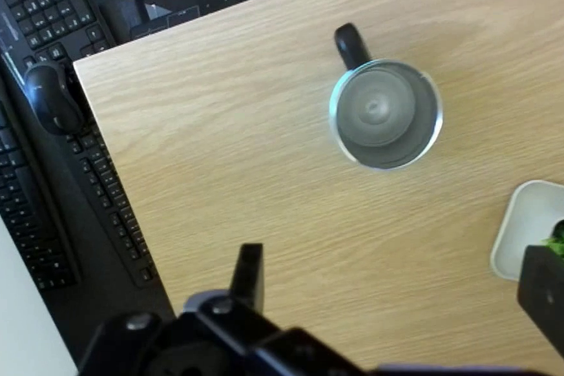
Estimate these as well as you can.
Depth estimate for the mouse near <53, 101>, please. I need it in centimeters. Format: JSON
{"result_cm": 61.4}
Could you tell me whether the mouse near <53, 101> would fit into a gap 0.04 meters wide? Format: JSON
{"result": false}
